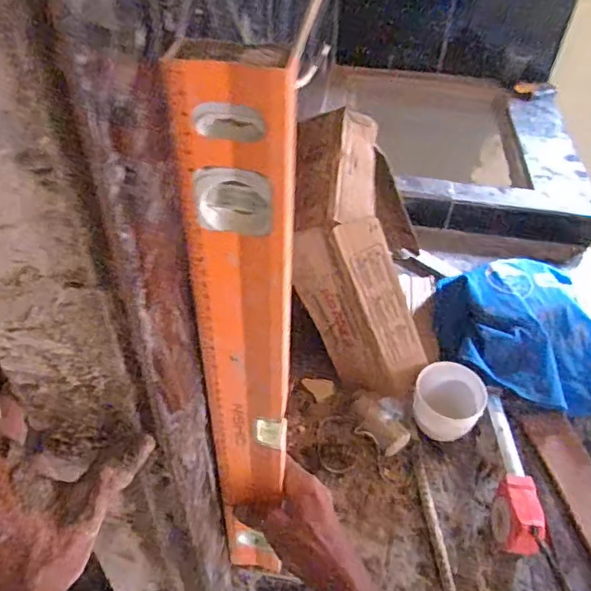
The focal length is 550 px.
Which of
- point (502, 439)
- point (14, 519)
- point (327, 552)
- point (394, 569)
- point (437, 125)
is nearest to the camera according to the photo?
point (14, 519)

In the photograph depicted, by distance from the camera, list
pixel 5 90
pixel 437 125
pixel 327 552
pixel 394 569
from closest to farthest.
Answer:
pixel 5 90 < pixel 327 552 < pixel 394 569 < pixel 437 125

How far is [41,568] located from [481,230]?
1048 millimetres

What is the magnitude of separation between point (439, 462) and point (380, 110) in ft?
3.75

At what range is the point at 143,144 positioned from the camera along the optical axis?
9.26 inches

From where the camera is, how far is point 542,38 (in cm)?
149.0

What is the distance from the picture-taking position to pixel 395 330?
759mm

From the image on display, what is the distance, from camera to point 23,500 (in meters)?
0.30

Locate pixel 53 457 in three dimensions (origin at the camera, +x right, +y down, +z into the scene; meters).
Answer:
(-0.159, 0.107, 0.365)

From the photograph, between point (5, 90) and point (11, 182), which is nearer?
point (5, 90)

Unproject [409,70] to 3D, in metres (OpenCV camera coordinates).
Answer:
(0.323, -0.639, 1.573)

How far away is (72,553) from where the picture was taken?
0.31m

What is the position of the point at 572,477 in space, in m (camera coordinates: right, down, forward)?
(0.382, 0.252, 0.765)

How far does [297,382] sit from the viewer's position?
0.87 m

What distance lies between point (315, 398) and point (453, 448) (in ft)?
0.70

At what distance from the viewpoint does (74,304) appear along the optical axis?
0.845 ft

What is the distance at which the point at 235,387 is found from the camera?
41.2cm

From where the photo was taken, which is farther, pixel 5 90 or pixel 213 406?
pixel 213 406

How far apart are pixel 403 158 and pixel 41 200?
5.224 ft

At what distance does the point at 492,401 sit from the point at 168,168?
69.0 cm

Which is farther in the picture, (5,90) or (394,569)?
(394,569)

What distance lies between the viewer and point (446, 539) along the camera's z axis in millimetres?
709

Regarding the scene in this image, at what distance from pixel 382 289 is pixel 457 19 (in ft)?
3.67
